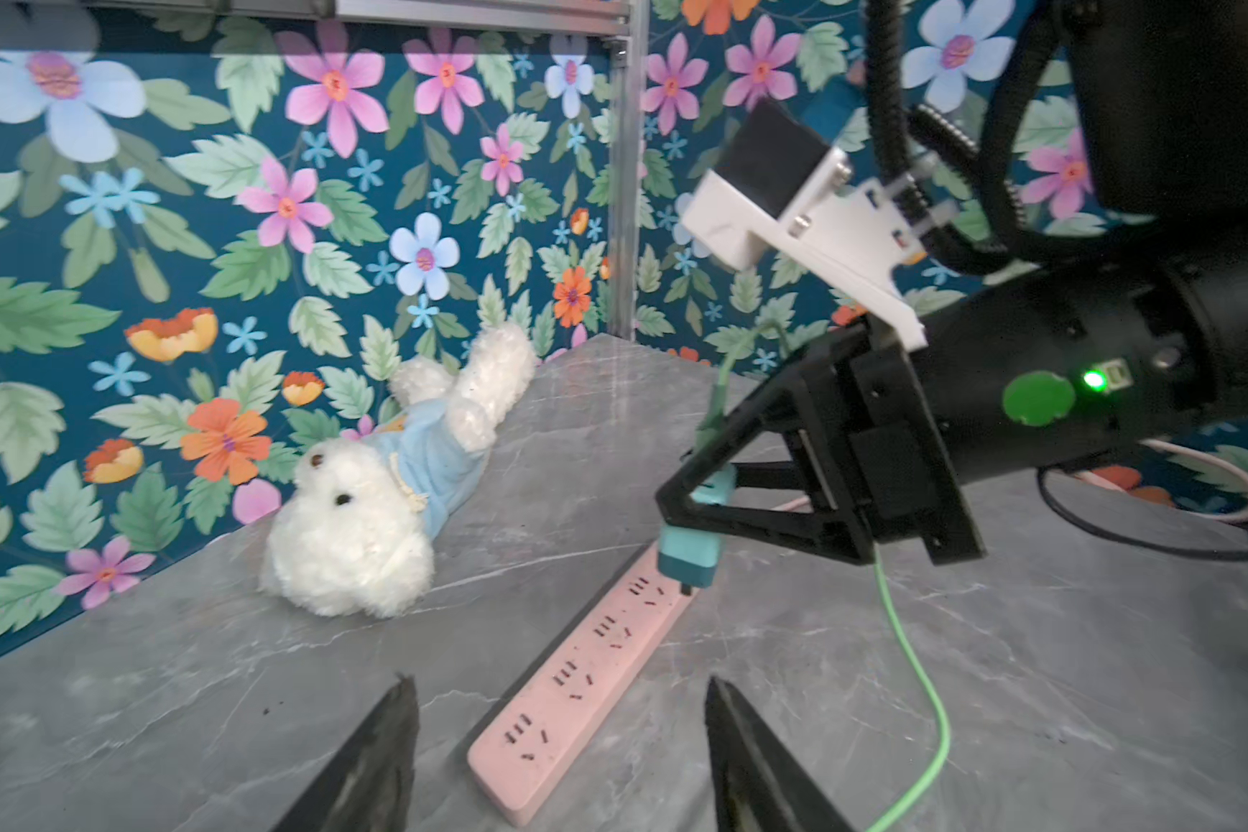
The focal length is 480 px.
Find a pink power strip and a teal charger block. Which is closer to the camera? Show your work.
Pink power strip: at (537, 734), depth ≈ 28.2 cm
Teal charger block: at (690, 549), depth ≈ 22.0 cm
Comparison: 22.0 < 28.2
Closer to the camera: teal charger block
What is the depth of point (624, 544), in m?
0.435
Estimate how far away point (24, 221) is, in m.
0.324
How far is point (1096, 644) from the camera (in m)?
0.343
